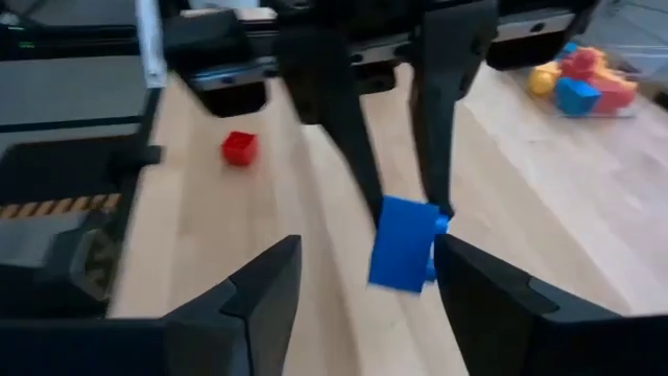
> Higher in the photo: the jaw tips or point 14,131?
point 14,131
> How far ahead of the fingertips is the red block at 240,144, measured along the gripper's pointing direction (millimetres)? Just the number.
272
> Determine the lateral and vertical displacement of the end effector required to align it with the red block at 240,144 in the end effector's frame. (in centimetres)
11.7 left, then 2.9 down
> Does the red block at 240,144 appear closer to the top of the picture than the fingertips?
yes
